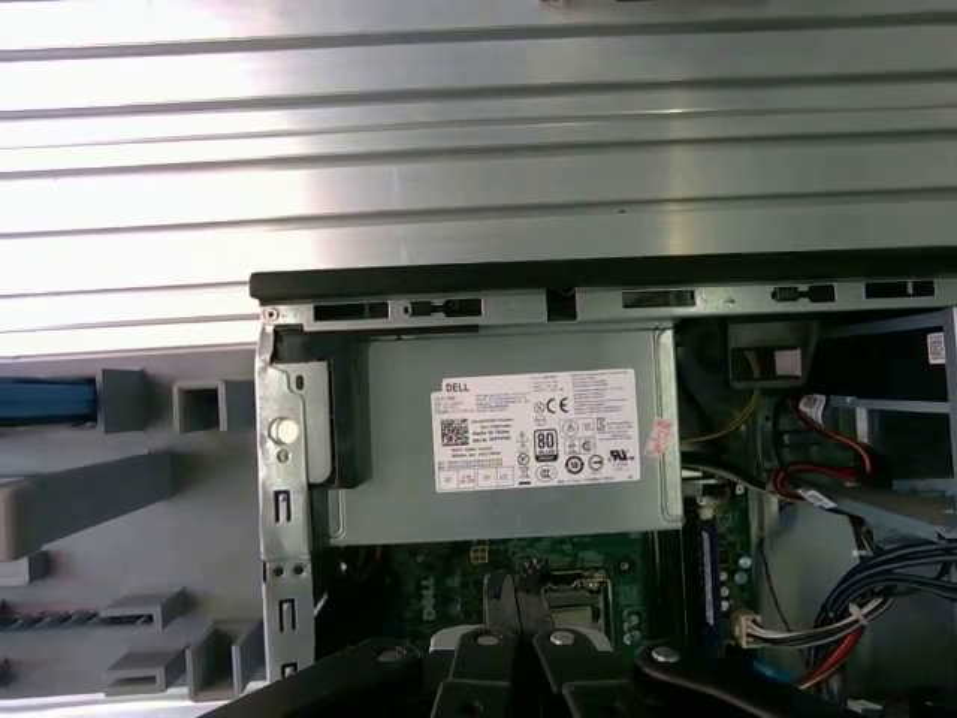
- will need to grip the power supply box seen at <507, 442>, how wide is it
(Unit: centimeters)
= 7.5
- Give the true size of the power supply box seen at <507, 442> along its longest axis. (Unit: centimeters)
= 10.7
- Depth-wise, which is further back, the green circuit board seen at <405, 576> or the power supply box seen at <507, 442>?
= green circuit board
